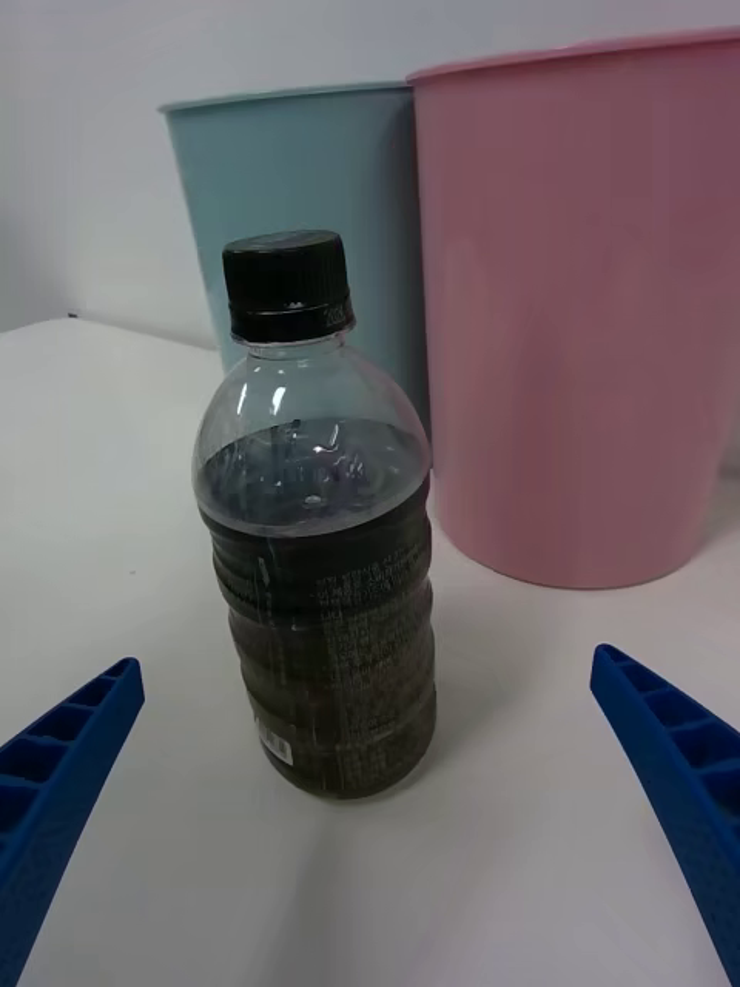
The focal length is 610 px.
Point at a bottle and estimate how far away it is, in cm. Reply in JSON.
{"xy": [312, 488], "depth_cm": 15.2}
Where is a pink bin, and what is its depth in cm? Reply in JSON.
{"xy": [581, 258], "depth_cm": 21.9}
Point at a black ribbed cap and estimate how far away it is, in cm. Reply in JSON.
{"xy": [296, 286], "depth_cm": 14.2}
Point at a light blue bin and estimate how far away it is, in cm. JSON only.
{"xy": [353, 162], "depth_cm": 28.8}
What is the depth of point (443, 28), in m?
0.362
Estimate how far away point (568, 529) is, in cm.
28.4
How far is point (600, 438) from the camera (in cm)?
25.6
